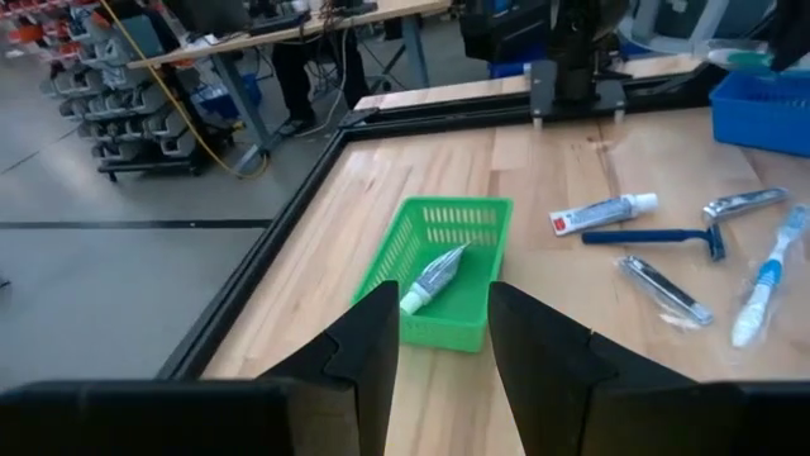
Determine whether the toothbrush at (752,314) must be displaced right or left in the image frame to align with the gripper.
left
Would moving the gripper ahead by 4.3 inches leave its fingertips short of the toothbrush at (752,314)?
Yes
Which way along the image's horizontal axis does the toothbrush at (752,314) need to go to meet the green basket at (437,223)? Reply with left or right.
left
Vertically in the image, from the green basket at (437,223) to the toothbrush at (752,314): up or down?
down
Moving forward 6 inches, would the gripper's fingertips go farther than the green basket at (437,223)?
No
